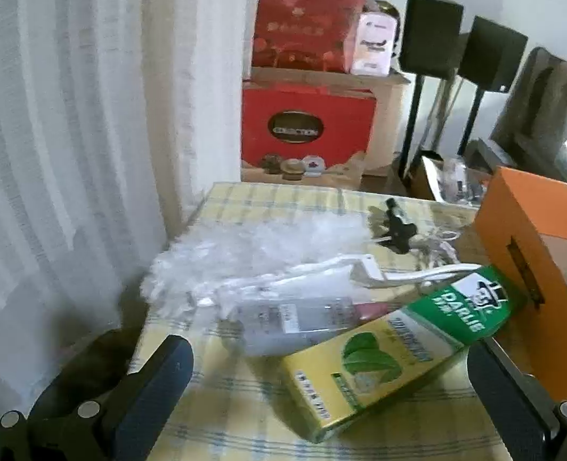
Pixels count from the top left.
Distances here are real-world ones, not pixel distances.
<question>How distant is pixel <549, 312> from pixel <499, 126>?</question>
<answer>1.095 m</answer>
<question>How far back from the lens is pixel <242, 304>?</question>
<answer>0.254 m</answer>
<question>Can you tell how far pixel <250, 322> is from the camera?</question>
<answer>0.241 m</answer>
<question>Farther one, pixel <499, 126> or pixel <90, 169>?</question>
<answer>Pixel <499, 126></answer>
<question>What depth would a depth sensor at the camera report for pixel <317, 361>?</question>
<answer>0.203 m</answer>
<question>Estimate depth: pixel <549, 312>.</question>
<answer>0.214 m</answer>
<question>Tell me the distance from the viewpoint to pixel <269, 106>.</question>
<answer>0.644 m</answer>
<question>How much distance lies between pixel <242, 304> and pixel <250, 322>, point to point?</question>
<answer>0.019 m</answer>
